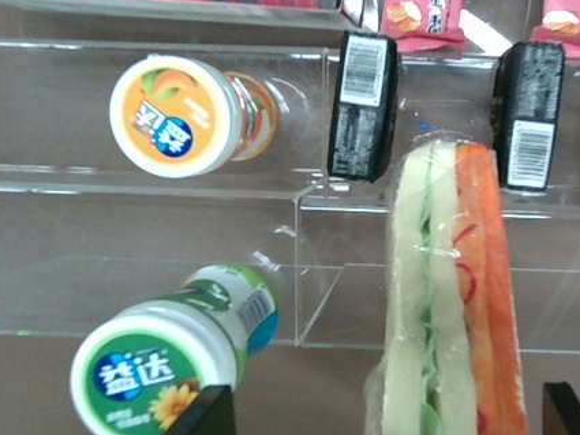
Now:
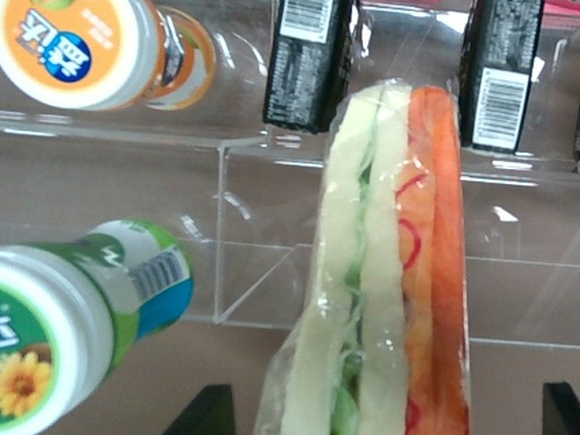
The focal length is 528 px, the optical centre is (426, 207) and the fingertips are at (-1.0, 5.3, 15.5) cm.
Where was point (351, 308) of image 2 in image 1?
[426, 340]
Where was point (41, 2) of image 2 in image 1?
[151, 93]
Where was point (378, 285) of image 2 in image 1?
[446, 320]
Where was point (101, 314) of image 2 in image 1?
[229, 351]
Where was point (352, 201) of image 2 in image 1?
[418, 250]
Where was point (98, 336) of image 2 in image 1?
[229, 369]
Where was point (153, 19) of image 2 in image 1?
[237, 97]
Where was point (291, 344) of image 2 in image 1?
[383, 369]
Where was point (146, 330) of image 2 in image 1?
[249, 357]
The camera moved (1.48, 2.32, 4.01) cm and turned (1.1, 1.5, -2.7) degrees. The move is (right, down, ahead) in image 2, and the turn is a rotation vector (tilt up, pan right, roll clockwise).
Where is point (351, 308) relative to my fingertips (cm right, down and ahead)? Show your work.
In image 1: (426, 340)
Lens distortion: small
Corrected for the turn = (426, 340) rotated by (-1.1, -1.5, 2.7) degrees = (406, 350)
Disparity in x = 406 − 351 = 55 px
Pixels from centre = 406 − 426 = -20 px
Depth = (focal length × move right − pixels from centre × move ahead) / disparity = (528 × 1.48 − (-20) × 4.01) / 55 = (781.44 − (-80.2)) / 55 = 861.64 / 55 = 15.7 cm
Right of the camera = (x − centre x) × depth / focal length = (351 − 426) × 15.7 / 528 = -2.2 cm
Down from the camera = (y − centre y) × depth / focal length = (308 − 207) × 15.7 / 528 = 3.0 cm
From the fingertips = (right, down, depth) − fingertips = (-2.2, 3.0, 15.7) − (-1.0, 5.3, 15.5) = (-1.2, -2.3, 0.2) cm
Would closing now pinch that exact spot? no
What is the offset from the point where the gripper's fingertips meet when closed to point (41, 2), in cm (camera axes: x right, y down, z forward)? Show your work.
In image 1: (151, 93)
Lens distortion: small
Corrected for the turn = (151, 93) rotated by (-1.1, -1.5, 2.7) degrees = (140, 89)
Disparity in x = 140 − 41 = 99 px
Pixels from centre = 140 − 426 = -286 px
Depth = (focal length × move right − pixels from centre × move ahead) / disparity = (528 × 1.48 − (-286) × 4.01) / 99 = (781.44 − (-1146.86)) / 99 = 1928.3 / 99 = 19.5 cm
Right of the camera ≈ -14.4 cm
Down from the camera ≈ -7.7 cm
From the fingertips = (right, down, depth) − fingertips = (-14.4, -7.7, 19.5) − (-1.0, 5.3, 15.5) = (-13.4, -13.0, 4.0) cm
Would closing now pinch that exact spot? no
